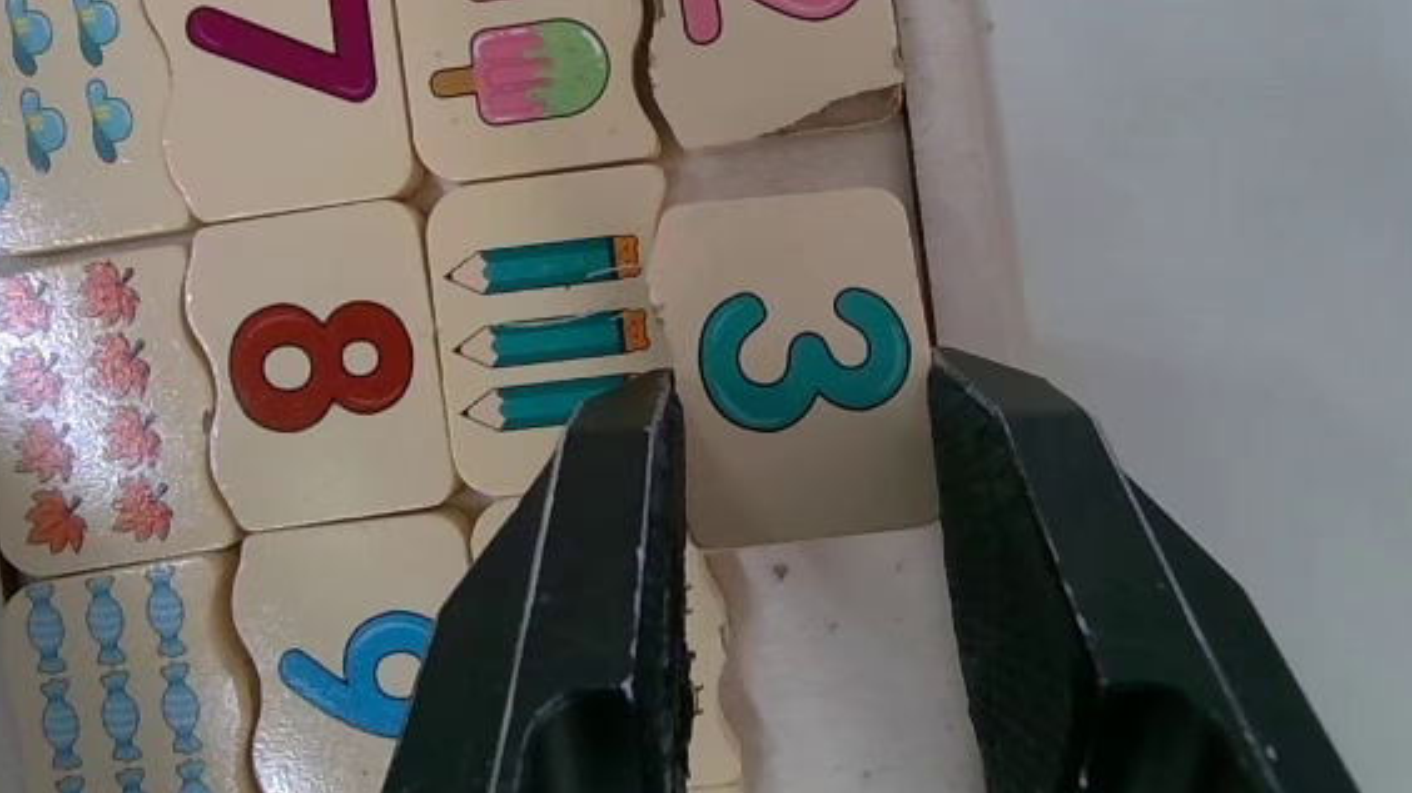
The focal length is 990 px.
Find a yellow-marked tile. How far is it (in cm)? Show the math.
Pixel: (306, 301)
Edges: (295, 216), (341, 518)
Apparent span = √((341 - 295)² + (518 - 216)²) = 305 px
Actual span ≈ 3.5 cm
Distance from the camera = focal length · actual span / apparent span = 990 · 3.5 / 305 = 11.4 cm
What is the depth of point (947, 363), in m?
0.096
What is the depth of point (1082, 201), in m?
0.113
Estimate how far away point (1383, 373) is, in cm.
11.3
